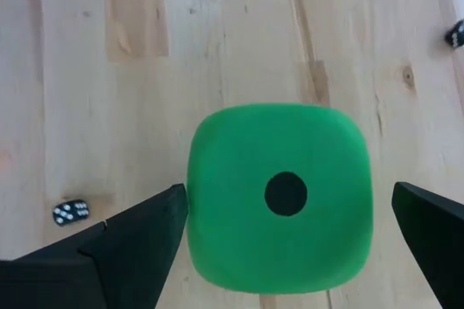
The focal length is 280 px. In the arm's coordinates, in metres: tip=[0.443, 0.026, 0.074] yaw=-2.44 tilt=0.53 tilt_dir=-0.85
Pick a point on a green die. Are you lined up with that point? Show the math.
Green die: at (279, 192)
Spot straight below the gripper: (298, 199)
Gap right in the picture ≈ -0.007 m
Gap up in the picture ≈ 0.004 m
Picture right, in the arm's axes = (cos(yaw), sin(yaw)) = (cos(-2.44), sin(-2.44)) = (-0.764, -0.645)
Picture up, in the arm's axes = (-sin(yaw), cos(yaw)) = (0.645, -0.764)
Move = gap right × picture right + gap up × picture up = -0.007 × (-0.764, -0.645) + 0.004 × (0.645, -0.764) = (0.008, 0.001) m
New position = tip + move = (0.443, 0.026) + (0.008, 0.001) = (0.451, 0.027) m
Length of the move = √(0.008² + 0.001²) = 0.008 m
Lined up (within 0.02 m)? 0.008 < 0.02, so yes
